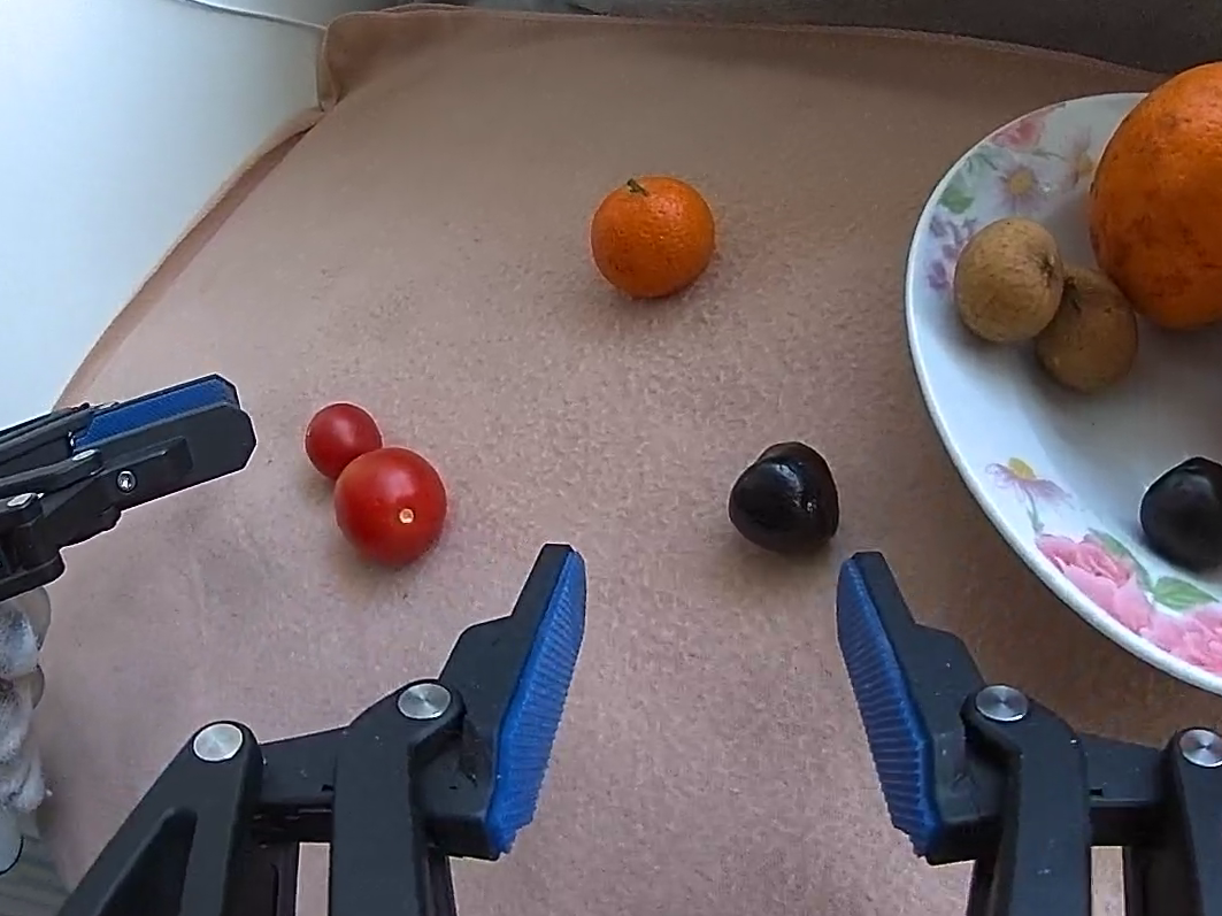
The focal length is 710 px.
If a robot that mixes up left and right were told to grab the one on the left in this view, which of the dark plum at pixel (1190, 514) or the small mandarin at pixel (652, 235) would it grab? -> the dark plum
Mirror the photo across its vertical centre line. From the small mandarin at pixel (652, 235), which way is the dark plum at pixel (1190, 514) now, left or right? -> left
Starting at the camera, which would the arm touch after the shorter straight move, the dark plum at pixel (1190, 514) or the small mandarin at pixel (652, 235)? -> the dark plum
If you index the photo as a matrix with rows counted from the top, does the dark plum at pixel (1190, 514) sit in a later row than the small mandarin at pixel (652, 235)? -> yes
Treated as a south-up map, would the dark plum at pixel (1190, 514) lie to the south of the small mandarin at pixel (652, 235)? -> no
